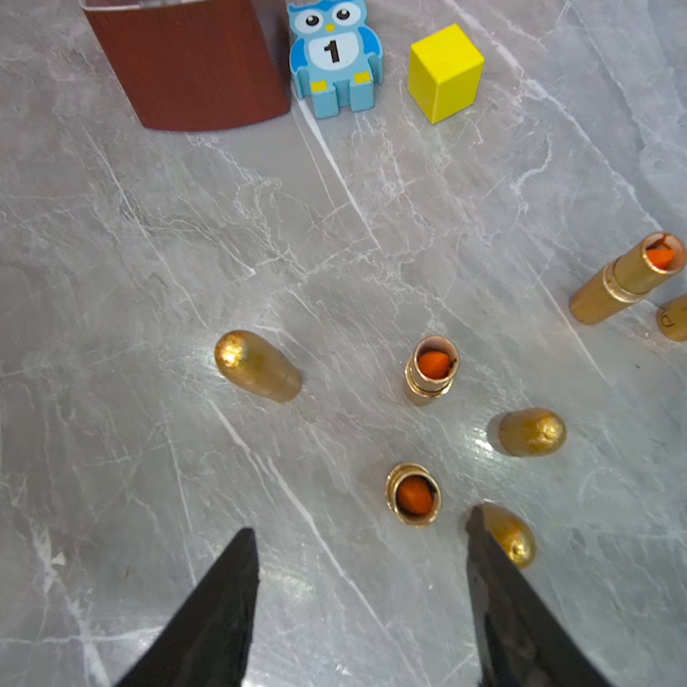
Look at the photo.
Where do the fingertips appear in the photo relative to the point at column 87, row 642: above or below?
above

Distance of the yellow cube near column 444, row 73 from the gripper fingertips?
approx. 0.213 meters

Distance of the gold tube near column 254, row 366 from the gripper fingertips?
approx. 0.067 meters

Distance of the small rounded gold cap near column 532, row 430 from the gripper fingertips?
approx. 0.091 meters

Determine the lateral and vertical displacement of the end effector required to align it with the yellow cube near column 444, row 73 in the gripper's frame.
right 0.041 meters / up 0.103 meters

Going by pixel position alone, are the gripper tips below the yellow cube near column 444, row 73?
yes

